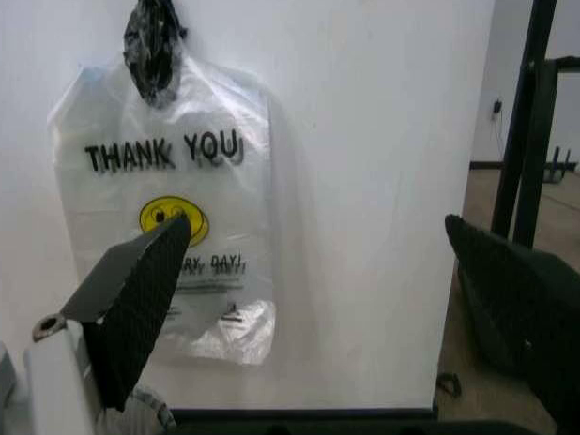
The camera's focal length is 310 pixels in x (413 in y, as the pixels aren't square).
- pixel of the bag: column 175, row 159
